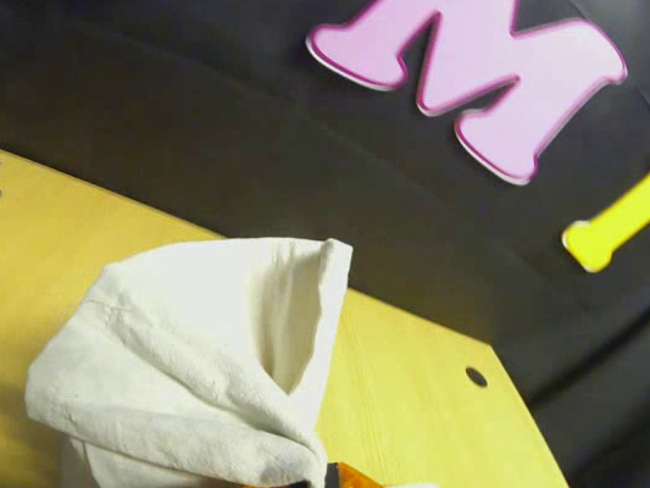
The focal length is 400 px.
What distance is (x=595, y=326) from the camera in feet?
2.769

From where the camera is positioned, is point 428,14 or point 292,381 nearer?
point 292,381

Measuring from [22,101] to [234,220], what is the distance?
37.1cm

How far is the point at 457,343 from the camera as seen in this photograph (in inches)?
29.40

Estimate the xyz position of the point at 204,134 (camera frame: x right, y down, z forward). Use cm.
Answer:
(-14.8, -15.8, 45.5)

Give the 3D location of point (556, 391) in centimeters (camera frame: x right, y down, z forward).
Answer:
(66.5, 44.7, 89.1)

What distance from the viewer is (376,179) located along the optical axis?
0.515 m

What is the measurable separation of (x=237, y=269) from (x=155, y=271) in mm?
35

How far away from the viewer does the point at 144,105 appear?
16.35 inches

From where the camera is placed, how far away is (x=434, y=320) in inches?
29.20

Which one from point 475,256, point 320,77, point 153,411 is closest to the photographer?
point 153,411

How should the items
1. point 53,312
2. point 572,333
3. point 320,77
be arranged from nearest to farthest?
point 53,312, point 320,77, point 572,333

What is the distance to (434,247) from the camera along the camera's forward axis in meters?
0.602

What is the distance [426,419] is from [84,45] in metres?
0.708

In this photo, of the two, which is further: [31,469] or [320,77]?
[320,77]

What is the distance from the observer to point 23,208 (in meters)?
0.380

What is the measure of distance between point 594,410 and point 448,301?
0.665 metres

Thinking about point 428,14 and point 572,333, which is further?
point 572,333

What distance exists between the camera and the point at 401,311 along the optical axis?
0.717 metres

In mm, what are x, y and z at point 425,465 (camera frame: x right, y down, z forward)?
(125, 300, 391)

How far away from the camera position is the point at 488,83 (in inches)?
16.11

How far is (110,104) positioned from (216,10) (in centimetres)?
18.2

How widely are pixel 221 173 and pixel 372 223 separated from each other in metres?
0.227
